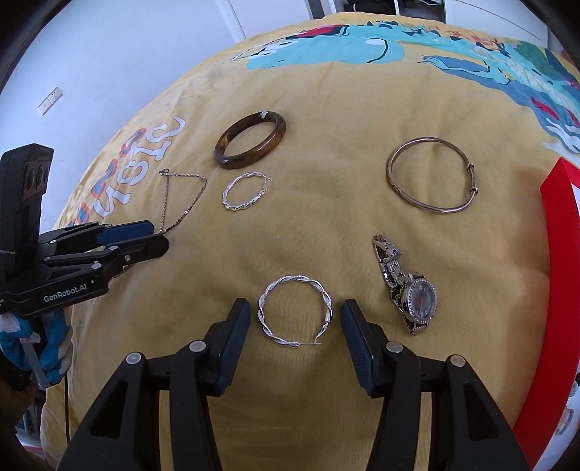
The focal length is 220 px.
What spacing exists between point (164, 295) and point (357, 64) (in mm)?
349

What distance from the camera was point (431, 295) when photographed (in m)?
0.098

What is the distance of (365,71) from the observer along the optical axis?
0.678ft

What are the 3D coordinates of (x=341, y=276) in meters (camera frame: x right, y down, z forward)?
(0.024, 0.015, 0.115)

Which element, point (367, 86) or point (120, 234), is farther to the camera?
point (367, 86)

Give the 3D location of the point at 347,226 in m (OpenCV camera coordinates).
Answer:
(0.030, -0.012, 0.127)

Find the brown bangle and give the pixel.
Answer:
[250, 140]

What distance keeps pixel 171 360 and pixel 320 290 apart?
0.078 m

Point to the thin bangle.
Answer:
[431, 173]

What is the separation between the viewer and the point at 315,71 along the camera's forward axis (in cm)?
23.2

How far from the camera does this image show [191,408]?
0.148 ft

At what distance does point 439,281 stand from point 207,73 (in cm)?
65.0

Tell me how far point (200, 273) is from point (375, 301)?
10.6 centimetres

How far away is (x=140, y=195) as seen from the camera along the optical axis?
20.3 centimetres

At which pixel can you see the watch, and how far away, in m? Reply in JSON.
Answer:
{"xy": [409, 289], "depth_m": 0.102}

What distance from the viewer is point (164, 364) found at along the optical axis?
0.066 m

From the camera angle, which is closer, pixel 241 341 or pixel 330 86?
pixel 241 341

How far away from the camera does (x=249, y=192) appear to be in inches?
6.25

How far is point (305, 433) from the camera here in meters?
0.080

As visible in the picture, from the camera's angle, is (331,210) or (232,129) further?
(232,129)

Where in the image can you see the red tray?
(554, 254)
